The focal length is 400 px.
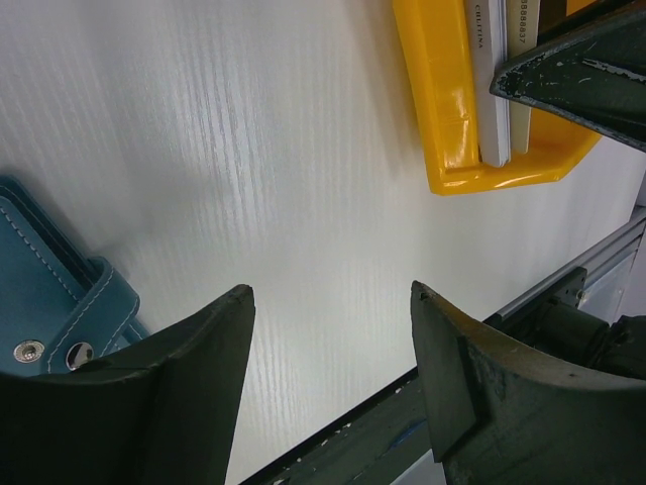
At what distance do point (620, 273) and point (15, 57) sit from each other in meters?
0.78

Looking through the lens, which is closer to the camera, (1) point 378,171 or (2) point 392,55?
(2) point 392,55

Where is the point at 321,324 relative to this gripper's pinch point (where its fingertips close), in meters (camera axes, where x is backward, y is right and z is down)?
(-0.103, -0.005, 0.033)

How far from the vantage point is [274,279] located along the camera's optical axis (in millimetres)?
216

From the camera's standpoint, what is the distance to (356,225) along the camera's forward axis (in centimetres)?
24.0

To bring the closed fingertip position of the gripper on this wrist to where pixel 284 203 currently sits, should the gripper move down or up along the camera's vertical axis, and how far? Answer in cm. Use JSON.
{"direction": "up", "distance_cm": 3.9}

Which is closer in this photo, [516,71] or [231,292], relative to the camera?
[231,292]

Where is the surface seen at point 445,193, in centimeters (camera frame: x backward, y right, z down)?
(-22.4, 6.7, -2.8)

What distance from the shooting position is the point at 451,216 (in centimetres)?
29.6

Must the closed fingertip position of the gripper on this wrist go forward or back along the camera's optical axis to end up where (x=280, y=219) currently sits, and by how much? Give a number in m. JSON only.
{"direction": "forward", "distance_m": 0.056}

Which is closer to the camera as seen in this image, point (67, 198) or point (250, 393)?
point (67, 198)

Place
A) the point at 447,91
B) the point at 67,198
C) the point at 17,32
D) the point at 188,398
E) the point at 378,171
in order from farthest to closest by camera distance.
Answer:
the point at 378,171 > the point at 447,91 > the point at 67,198 > the point at 17,32 > the point at 188,398

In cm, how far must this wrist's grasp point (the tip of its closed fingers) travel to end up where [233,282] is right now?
7.2

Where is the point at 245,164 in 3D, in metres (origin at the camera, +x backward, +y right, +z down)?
(-0.183, -0.038, -0.037)

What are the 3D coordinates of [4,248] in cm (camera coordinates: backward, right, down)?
(-12.5, -10.4, 0.2)

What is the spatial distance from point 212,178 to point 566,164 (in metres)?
0.19

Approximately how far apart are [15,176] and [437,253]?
257mm

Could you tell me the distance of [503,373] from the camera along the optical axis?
0.07 metres

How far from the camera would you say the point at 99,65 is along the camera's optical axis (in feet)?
0.45

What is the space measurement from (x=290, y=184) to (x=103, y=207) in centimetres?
8.5

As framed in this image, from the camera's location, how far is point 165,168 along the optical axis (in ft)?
0.53

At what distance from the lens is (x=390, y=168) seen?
9.43 inches

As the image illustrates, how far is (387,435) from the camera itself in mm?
350

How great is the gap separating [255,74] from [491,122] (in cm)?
12.0

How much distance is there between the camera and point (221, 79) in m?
0.16

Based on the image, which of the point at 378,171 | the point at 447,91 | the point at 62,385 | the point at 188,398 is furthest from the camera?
the point at 378,171
